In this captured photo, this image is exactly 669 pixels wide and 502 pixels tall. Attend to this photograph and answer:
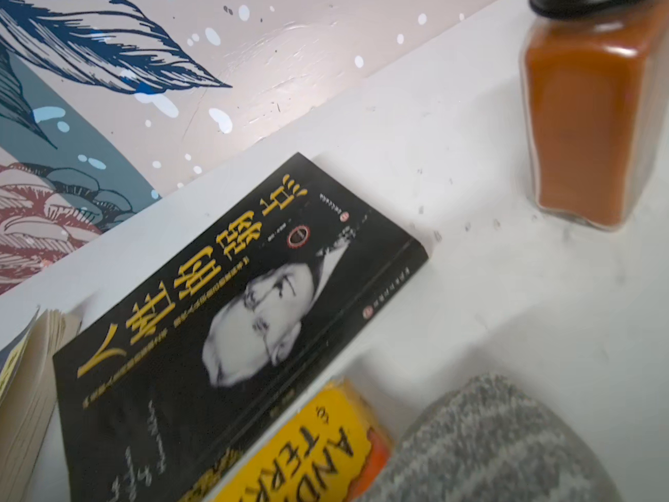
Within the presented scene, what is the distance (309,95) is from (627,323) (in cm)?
41.2

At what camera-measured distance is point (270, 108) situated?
44.9 cm

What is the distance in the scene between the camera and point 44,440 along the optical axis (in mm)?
273

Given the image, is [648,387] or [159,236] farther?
[159,236]

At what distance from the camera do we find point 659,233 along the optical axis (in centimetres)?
13.7

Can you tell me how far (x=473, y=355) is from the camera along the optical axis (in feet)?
0.489

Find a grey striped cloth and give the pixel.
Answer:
[479, 480]

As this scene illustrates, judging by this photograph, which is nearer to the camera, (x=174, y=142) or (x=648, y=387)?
(x=648, y=387)

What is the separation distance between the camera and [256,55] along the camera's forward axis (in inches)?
16.38

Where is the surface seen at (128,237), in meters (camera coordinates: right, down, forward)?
(-0.235, -0.014, 0.449)

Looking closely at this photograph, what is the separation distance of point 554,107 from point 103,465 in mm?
270

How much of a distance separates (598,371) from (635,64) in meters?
0.102

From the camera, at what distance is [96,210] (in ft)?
1.575

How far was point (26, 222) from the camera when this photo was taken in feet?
1.538

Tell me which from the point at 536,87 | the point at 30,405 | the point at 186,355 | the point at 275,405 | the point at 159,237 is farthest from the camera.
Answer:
the point at 159,237

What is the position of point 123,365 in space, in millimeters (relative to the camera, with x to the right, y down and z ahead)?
(-131, 68, 245)

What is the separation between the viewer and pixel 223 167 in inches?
18.11

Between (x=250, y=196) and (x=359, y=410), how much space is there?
0.697 feet
